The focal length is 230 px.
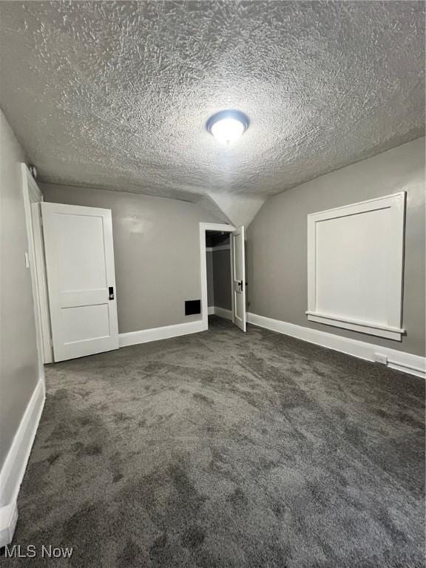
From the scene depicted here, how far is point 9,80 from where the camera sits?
1.39 metres

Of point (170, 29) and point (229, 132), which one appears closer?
point (170, 29)

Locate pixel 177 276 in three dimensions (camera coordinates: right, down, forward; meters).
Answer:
(-0.65, -0.13, 4.12)

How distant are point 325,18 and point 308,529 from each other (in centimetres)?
245

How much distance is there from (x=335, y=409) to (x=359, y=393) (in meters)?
0.41

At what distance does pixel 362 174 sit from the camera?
9.07ft

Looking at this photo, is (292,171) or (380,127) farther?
(292,171)

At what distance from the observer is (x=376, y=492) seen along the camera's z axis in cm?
124

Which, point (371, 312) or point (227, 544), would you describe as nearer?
point (227, 544)

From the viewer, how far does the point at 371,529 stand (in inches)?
42.1

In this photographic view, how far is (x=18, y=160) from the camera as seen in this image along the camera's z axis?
6.51 feet

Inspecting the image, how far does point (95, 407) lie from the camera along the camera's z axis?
2066mm

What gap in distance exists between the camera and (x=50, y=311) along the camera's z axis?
3008 mm

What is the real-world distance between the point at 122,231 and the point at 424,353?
164 inches

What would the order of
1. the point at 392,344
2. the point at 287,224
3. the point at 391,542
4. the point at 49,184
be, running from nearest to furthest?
the point at 391,542 < the point at 392,344 < the point at 49,184 < the point at 287,224

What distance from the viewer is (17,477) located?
130cm

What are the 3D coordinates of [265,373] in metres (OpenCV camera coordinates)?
(0.61, 1.04, 2.62)

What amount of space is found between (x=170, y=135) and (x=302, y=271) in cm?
267

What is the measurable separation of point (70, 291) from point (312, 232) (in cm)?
356

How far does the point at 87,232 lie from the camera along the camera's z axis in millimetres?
3182

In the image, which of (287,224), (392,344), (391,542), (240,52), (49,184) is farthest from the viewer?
(287,224)

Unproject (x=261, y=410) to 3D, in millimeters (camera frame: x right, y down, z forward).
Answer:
(419, 1097, 1960)

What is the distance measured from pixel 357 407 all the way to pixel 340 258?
185 cm
